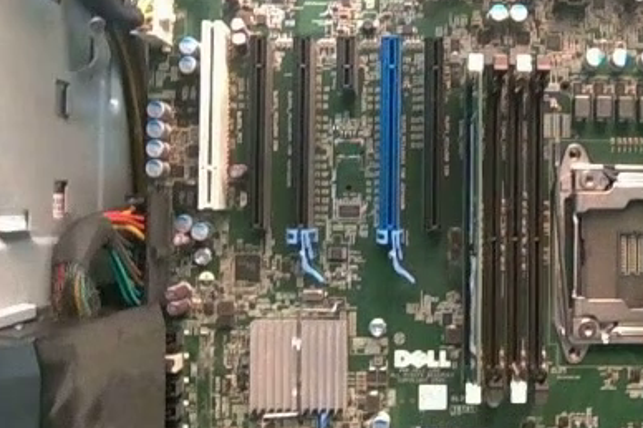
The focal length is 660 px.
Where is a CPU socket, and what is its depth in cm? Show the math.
Location: (630, 269)
Edge pixels: (633, 166), (633, 344)
Apparent size = 344 − 166 = 178 px
Real size ≈ 8.4 cm
Distance = focal length × real size ÷ apparent size = 660 × 8.4 ÷ 178 = 31.1 cm
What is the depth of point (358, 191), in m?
0.311
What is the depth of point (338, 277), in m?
0.309
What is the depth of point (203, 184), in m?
0.295
